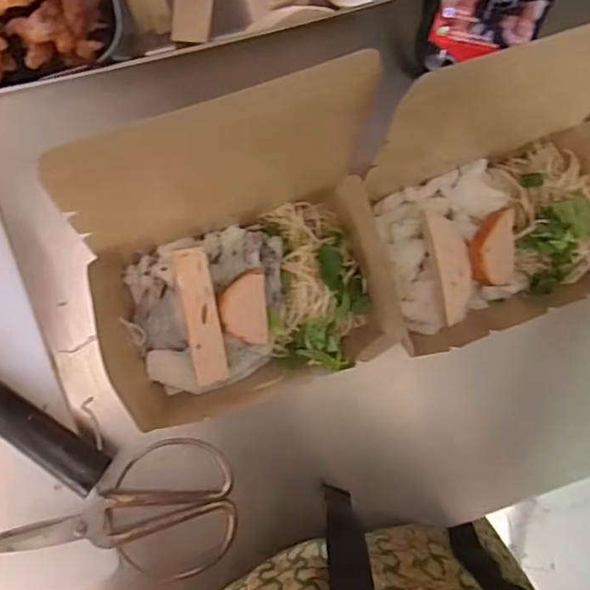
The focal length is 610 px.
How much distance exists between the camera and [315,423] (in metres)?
0.765

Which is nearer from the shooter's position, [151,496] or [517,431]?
[151,496]

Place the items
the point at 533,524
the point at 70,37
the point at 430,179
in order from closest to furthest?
the point at 70,37, the point at 430,179, the point at 533,524

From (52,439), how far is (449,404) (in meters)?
0.446

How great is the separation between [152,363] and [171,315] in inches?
1.42

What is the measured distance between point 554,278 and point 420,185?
4.83 inches

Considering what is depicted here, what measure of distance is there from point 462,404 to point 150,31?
0.506 meters

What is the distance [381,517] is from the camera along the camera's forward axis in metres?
0.492

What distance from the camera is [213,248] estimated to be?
1.435 ft

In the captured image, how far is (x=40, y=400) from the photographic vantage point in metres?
0.433

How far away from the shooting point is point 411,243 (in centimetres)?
45.4

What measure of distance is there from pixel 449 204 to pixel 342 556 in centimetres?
25.8

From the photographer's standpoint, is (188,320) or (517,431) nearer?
(188,320)

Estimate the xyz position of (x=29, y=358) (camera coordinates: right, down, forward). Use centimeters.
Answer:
(-19.0, 4.5, 43.4)

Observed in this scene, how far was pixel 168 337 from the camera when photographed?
1.431ft

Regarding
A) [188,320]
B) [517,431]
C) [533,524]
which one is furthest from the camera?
[533,524]

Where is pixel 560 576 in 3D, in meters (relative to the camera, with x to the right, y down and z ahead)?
(0.559, 0.590, 1.365)

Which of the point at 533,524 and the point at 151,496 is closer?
the point at 151,496

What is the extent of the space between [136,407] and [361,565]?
0.545 feet

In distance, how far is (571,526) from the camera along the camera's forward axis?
1.372 meters

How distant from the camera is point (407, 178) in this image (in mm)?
461

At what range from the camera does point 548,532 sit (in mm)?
1376

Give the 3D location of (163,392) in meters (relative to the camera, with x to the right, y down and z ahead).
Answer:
(-0.096, 0.070, 0.448)
